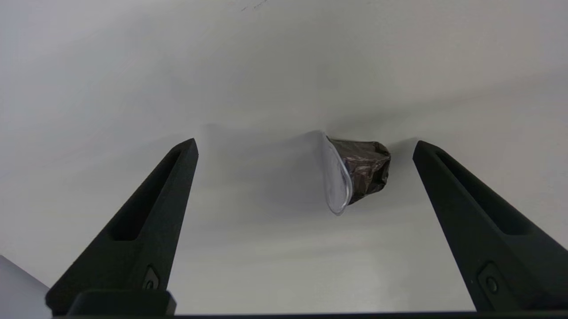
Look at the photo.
1. Locate a coffee capsule with one point.
360,170
2. Report the depth value at the spot at 468,95. Measure in millimetres. Digits only.
113
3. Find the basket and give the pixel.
not in view
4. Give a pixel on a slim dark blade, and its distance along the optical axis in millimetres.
slim dark blade not found
5. What is the distance between the camera and the spot at 224,301, in millimetres? Digits only.
226
